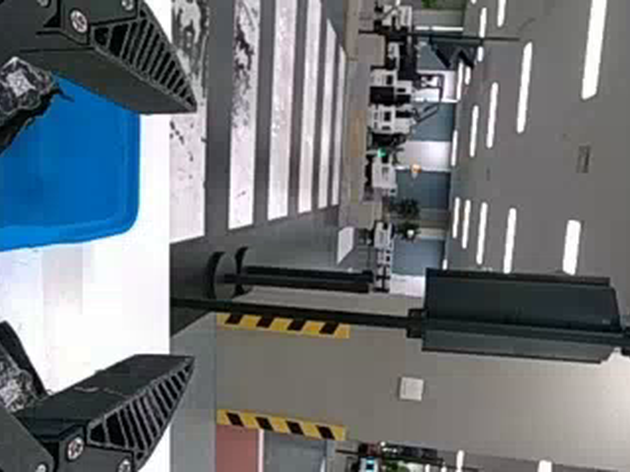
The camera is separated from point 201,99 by 2.23 meters.
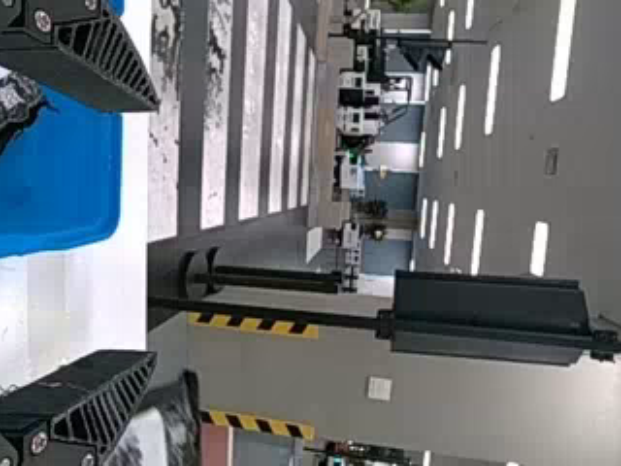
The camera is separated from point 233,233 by 3.28 meters.
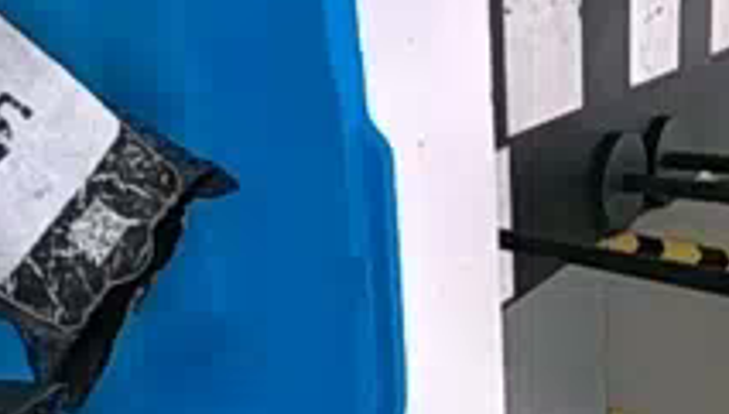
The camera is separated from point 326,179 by 0.25 meters.
